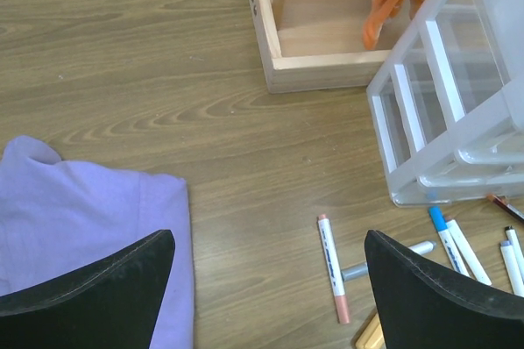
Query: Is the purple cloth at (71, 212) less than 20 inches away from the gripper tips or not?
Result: Yes
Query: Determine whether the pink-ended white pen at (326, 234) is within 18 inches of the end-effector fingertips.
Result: Yes
